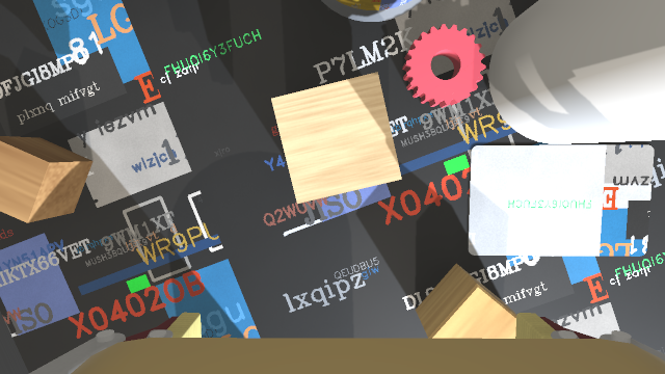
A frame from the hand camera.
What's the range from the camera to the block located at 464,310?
160mm
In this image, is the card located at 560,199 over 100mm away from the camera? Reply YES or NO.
YES
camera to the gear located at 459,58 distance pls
170mm
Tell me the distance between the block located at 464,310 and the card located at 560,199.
75mm
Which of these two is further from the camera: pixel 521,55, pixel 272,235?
pixel 272,235
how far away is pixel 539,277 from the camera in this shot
189mm
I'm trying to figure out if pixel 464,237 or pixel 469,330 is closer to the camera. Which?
pixel 469,330
